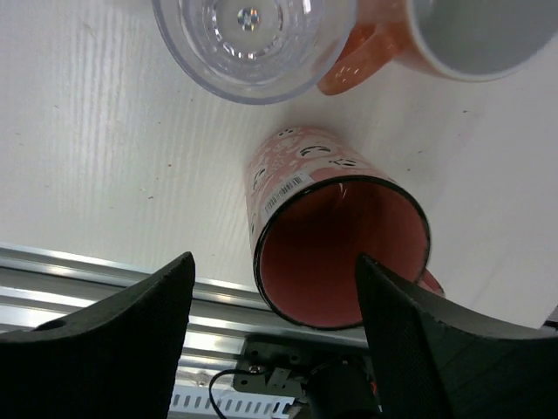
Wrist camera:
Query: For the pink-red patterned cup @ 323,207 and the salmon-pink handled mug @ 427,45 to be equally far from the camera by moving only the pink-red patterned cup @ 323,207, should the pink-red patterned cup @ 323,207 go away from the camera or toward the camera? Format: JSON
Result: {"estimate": "toward the camera"}
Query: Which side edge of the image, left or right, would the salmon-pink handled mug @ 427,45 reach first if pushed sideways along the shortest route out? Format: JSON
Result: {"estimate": "right"}
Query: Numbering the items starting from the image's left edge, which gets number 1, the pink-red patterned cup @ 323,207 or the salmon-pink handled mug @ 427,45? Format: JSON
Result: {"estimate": "the pink-red patterned cup"}
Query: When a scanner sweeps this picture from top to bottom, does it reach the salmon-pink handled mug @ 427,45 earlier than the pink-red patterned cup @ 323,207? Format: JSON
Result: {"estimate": "yes"}
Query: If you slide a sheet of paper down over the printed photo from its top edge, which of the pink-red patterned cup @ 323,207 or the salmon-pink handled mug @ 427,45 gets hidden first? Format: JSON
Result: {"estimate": "the salmon-pink handled mug"}
